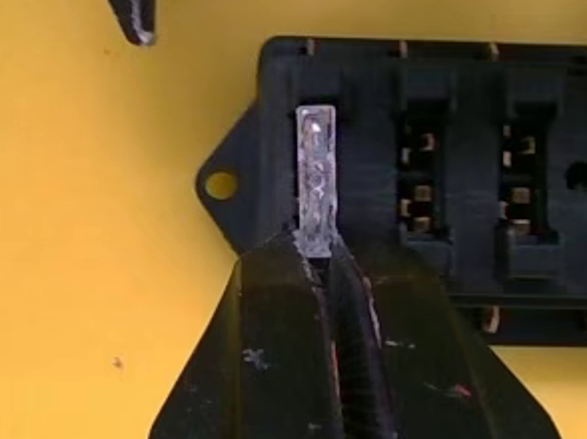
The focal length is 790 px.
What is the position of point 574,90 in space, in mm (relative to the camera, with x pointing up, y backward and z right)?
(17, -105, 37)

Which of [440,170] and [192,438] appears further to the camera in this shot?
[440,170]

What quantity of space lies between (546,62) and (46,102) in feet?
0.26

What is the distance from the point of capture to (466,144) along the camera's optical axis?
104 millimetres

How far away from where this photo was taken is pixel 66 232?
4.92 inches

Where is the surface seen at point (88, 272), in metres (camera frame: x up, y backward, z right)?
(-0.008, -0.125, -0.033)

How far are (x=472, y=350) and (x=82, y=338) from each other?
0.07 metres

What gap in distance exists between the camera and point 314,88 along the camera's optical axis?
0.10 meters

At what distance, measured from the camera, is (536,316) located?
0.12m

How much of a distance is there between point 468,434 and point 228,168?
65 millimetres

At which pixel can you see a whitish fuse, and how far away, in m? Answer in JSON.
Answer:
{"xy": [318, 180], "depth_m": 0.101}

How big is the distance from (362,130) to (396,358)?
43mm

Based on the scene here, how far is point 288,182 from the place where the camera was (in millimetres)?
106

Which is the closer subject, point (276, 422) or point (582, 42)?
point (276, 422)

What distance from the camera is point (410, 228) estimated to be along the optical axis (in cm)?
10.5

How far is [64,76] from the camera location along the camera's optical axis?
12.7 centimetres

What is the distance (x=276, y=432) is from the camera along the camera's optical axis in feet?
0.20
